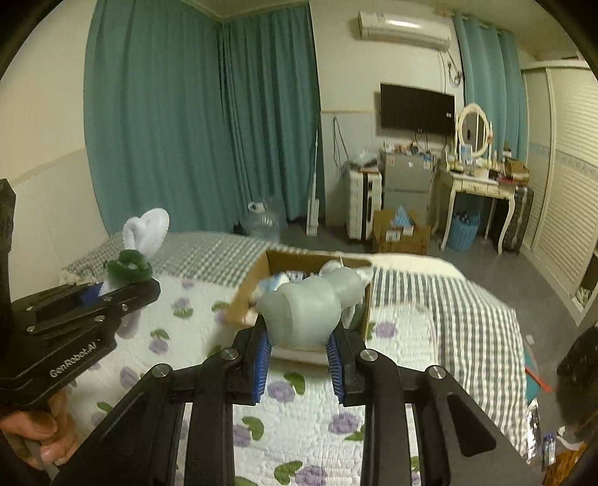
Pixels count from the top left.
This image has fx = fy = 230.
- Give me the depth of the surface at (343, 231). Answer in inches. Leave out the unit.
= 87.9
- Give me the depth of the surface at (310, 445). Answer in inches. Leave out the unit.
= 9.6
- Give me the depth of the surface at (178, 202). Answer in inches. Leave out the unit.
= 58.0
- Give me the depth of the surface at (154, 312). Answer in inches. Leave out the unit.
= 18.0
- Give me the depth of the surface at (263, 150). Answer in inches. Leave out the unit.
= 85.6
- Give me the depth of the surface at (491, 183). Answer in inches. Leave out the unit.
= 54.3
